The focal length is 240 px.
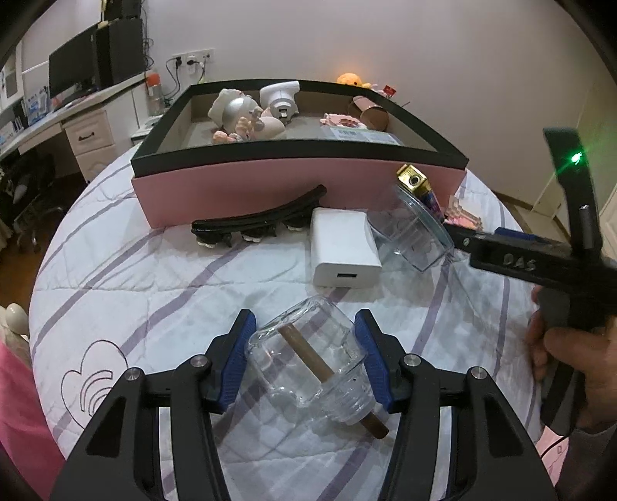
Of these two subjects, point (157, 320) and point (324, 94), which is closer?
point (157, 320)

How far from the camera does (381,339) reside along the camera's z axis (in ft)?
0.281

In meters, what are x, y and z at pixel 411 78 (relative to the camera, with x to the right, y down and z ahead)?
(0.667, -1.077, 1.051)

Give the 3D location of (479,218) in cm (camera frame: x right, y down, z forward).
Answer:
(16.2, -3.2, 17.3)

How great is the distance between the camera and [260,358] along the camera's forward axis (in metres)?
0.102

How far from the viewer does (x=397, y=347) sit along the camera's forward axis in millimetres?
81

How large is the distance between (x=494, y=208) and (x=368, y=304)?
253 millimetres

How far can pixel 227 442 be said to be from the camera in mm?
77

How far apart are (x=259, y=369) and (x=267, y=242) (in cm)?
8.4

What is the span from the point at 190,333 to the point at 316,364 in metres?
0.066

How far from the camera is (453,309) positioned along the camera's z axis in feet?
0.451

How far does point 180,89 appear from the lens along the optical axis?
0.998 metres

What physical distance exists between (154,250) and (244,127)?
0.126 m

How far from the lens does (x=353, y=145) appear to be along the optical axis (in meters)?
0.145

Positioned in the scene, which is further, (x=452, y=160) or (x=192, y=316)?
(x=452, y=160)

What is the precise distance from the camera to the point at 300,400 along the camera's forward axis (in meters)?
0.093

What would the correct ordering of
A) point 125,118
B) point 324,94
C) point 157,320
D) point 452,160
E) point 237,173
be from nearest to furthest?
point 157,320 → point 237,173 → point 452,160 → point 324,94 → point 125,118

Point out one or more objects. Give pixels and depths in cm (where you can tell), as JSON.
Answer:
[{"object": "plastic tub", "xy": [413, 239], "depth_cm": 13.1}, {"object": "glass jar", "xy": [309, 358]}]
